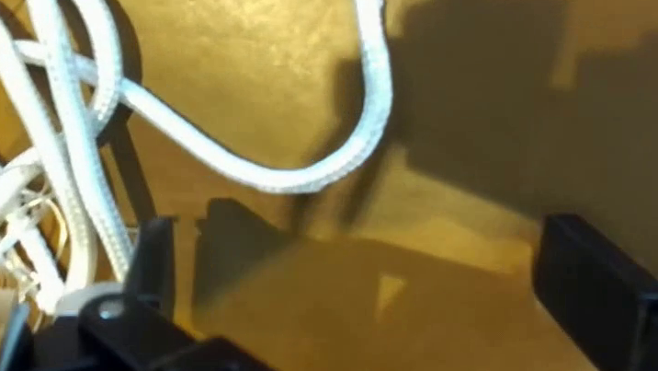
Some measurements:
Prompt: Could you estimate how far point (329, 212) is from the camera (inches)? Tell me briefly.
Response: The distance between the lens and point (329, 212) is 7.5 inches.

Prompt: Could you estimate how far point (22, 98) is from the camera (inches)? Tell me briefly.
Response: The distance between the lens and point (22, 98) is 6.9 inches.

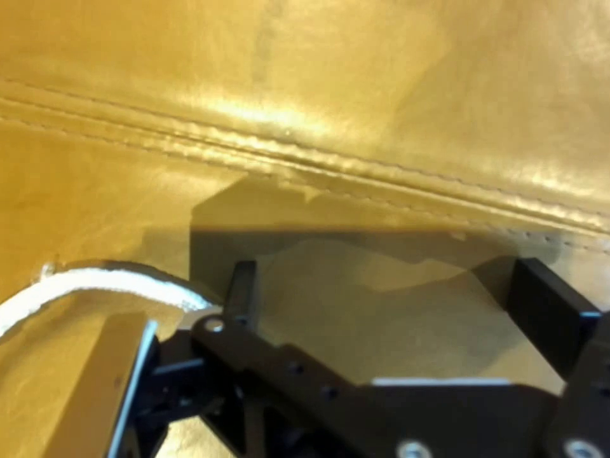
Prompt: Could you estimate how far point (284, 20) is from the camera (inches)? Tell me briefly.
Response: The distance between the lens and point (284, 20) is 5.7 inches.

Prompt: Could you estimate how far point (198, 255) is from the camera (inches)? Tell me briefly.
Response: The distance between the lens and point (198, 255) is 6.3 inches.

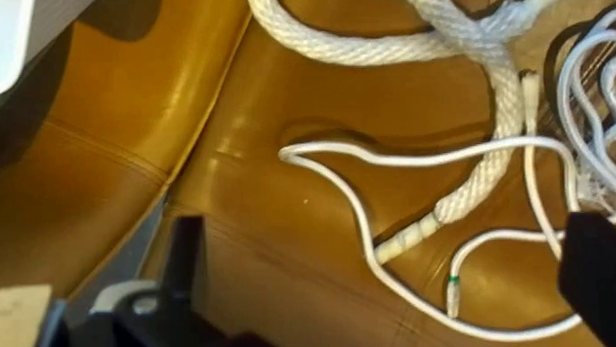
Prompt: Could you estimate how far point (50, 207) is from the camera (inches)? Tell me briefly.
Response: The distance between the lens and point (50, 207) is 16.7 inches.

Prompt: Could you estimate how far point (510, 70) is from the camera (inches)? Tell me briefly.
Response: The distance between the lens and point (510, 70) is 17.4 inches.

